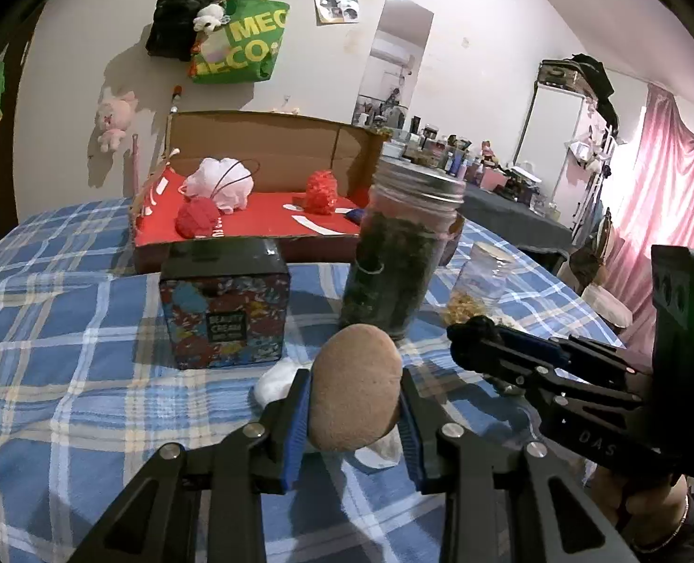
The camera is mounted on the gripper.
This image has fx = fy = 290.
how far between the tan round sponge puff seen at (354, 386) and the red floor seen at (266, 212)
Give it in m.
0.330 m.
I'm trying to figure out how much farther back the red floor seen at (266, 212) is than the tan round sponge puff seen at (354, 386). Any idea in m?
0.279 m.
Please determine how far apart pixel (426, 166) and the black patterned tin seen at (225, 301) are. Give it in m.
1.339 m.
